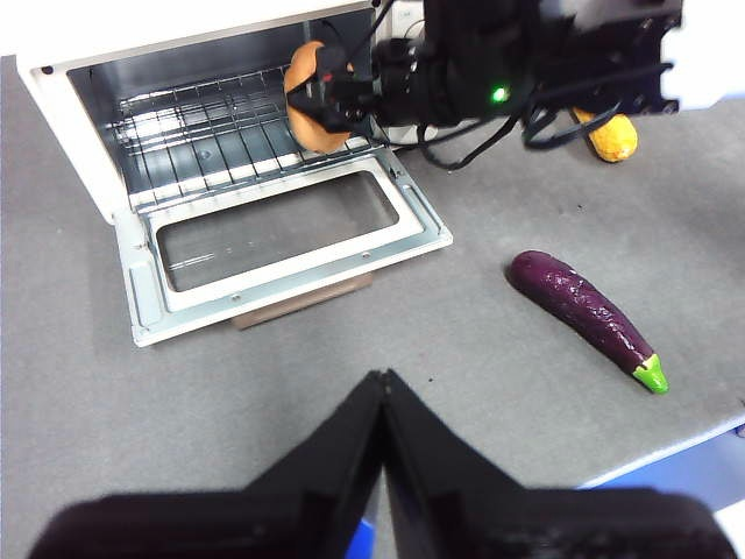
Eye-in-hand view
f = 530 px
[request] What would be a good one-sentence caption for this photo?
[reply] A black robot arm holds an orange-brown item at an open toaster oven, with an eggplant on the grey table.
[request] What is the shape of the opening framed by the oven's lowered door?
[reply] It is a long rectangle with rounded corners.
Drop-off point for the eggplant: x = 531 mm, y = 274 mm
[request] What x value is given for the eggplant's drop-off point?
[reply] 531 mm
[request] does the gripper need to shift left to line up with the cream-white oven located at (70, 99)
(Y/N)
[reply] Y.
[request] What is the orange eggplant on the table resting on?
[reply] The eggplant is purple, not orange; it rests on the grey tabletop.
